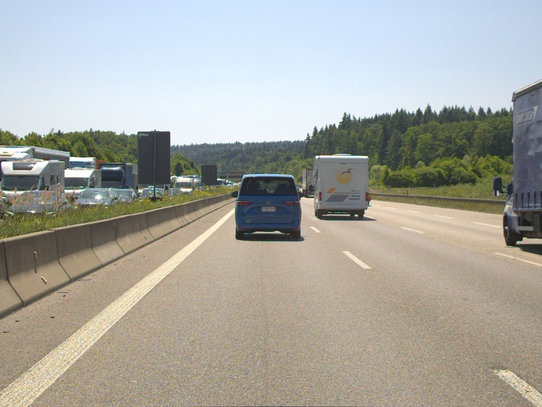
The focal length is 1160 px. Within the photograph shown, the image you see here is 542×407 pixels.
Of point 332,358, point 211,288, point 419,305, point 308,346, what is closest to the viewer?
point 332,358

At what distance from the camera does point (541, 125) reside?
87.9ft

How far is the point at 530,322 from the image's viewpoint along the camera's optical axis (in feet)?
43.6

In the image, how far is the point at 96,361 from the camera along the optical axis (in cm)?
1011

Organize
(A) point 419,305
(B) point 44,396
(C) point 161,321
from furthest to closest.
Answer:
(A) point 419,305, (C) point 161,321, (B) point 44,396

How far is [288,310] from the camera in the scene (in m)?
14.2

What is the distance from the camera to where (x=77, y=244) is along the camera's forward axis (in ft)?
60.1

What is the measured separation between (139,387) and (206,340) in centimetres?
271

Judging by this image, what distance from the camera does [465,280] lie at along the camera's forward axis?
19.2 meters

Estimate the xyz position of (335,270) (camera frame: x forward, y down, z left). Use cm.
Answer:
(2121, 121, -117)

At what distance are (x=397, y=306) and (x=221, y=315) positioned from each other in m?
2.55

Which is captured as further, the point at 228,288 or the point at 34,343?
the point at 228,288

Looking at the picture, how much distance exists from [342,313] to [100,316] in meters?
2.87

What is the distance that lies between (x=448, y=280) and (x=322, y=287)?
276 cm

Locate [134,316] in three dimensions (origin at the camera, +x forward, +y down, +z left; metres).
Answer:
(13.48, 1.31, 1.58)

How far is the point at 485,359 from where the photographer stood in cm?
1035

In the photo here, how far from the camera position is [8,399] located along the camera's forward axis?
8235 mm

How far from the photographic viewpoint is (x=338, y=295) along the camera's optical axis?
53.2ft

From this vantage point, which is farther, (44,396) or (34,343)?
(34,343)

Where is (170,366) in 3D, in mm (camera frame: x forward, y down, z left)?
(9767, 1356, 842)

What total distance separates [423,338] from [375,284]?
6.55 meters

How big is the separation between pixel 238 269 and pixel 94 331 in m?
9.10

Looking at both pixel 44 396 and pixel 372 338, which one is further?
pixel 372 338
